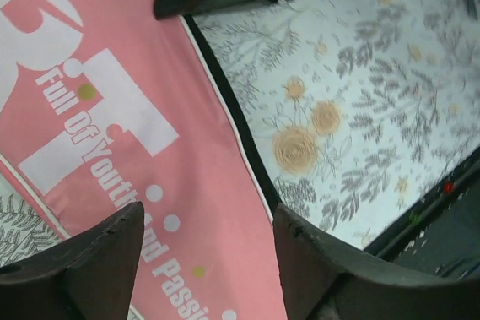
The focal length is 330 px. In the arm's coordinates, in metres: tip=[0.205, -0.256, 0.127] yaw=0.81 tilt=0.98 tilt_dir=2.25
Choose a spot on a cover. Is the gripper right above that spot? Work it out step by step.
Cover: at (109, 132)
Where the gripper would land: (182, 207)
Error right in the picture ≈ -0.053 m
Error up in the picture ≈ 0.053 m
Picture right, in the arm's axes = (cos(yaw), sin(yaw)) = (cos(0.81), sin(0.81)) = (0.689, 0.724)
Picture up, in the arm's axes = (-sin(yaw), cos(yaw)) = (-0.724, 0.689)
Move = error right · picture right + error up · picture up = -0.053 · (0.689, 0.724) + 0.053 · (-0.724, 0.689) = (-0.075, -0.002) m
Target = tip + move = (0.205, -0.256) + (-0.075, -0.002) = (0.130, -0.258) m
Distance to move = √((-0.075)² + (-0.002)²) = 0.075 m
Lined up (within 0.02 m)? 0.075 ≥ 0.02, so no
